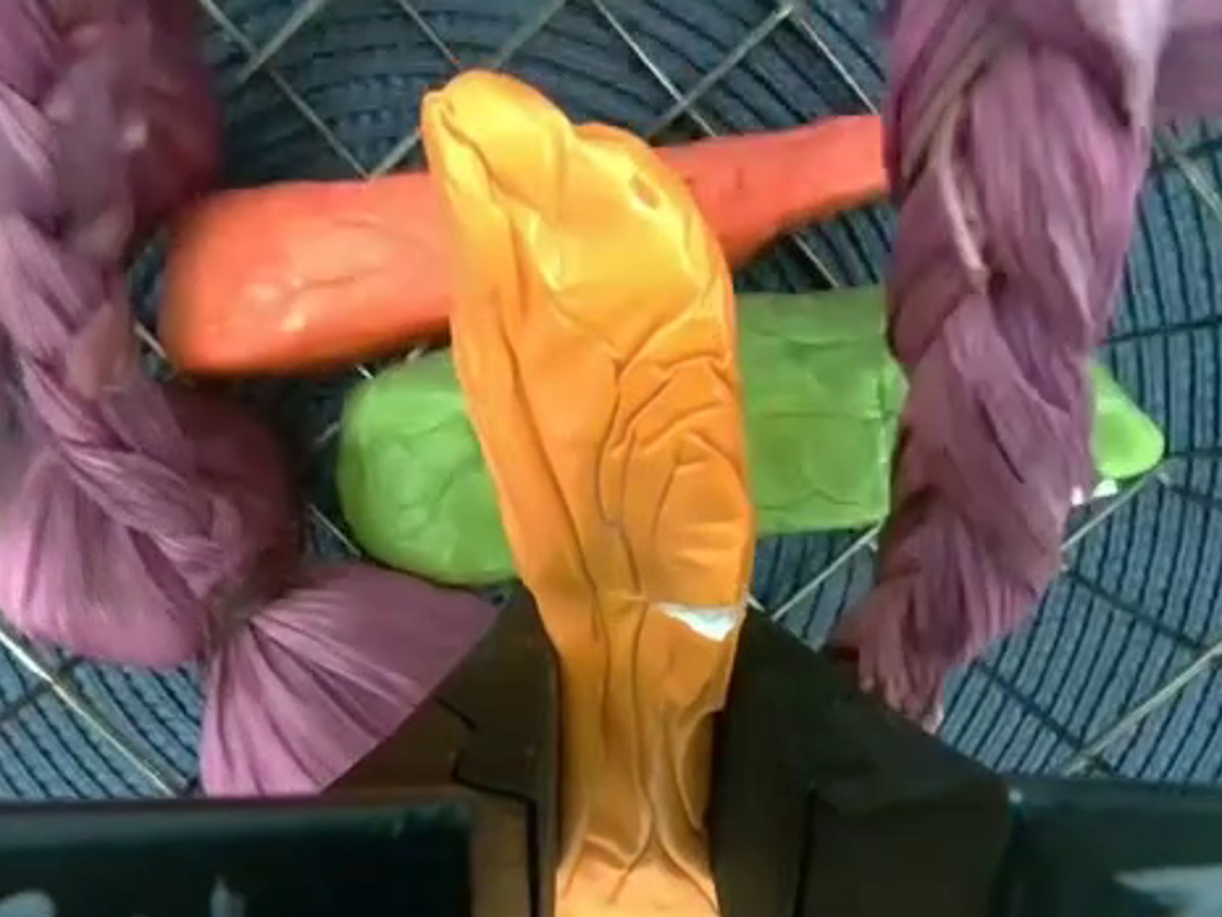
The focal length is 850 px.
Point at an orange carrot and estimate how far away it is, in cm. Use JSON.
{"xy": [600, 474], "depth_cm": 7.8}
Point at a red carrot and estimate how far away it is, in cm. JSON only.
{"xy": [340, 264], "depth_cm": 13.4}
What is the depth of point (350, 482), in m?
0.135
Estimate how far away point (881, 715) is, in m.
0.070
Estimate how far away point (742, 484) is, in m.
0.079
